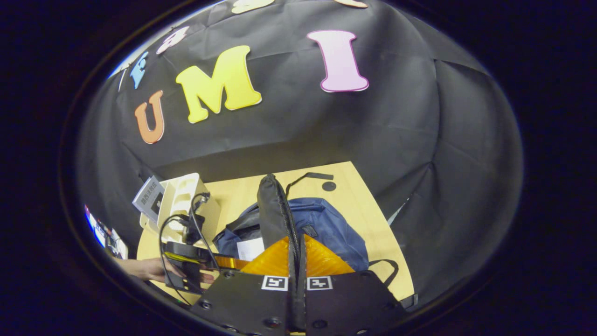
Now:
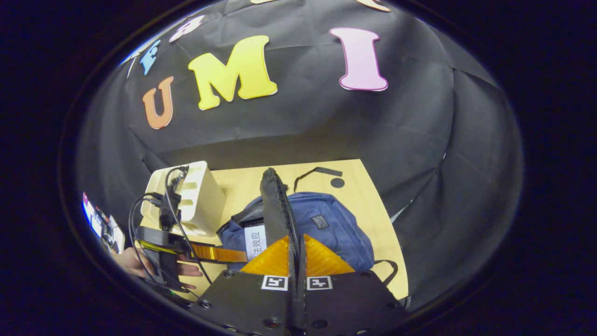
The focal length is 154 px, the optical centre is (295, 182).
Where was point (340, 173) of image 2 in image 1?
[331, 177]
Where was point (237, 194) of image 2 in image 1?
[231, 204]
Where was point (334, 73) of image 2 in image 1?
[315, 78]
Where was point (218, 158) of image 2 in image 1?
[211, 170]
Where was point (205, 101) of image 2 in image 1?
[194, 115]
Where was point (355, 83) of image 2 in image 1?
[335, 85]
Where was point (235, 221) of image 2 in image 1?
[230, 229]
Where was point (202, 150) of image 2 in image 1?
[195, 162]
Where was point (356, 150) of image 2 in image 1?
[345, 153]
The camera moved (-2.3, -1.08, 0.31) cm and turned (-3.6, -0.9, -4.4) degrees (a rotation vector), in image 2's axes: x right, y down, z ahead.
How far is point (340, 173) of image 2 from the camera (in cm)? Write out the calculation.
Match in image 1: (331, 177)
Lens distortion: small
Without the rotation = (331, 177) rotated by (3.6, 0.9, 4.4) degrees = (334, 170)
Parallax in x = 334 - 340 = -6 px, too small to triangulate
Depth ≈ 62.2 cm
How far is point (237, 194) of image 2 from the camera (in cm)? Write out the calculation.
Match in image 1: (231, 204)
Lens distortion: small
Without the rotation = (231, 204) rotated by (3.6, 0.9, 4.4) degrees = (233, 189)
Parallax in y = 189 - 194 = -5 px, too small to triangulate
Depth ≈ 61.6 cm
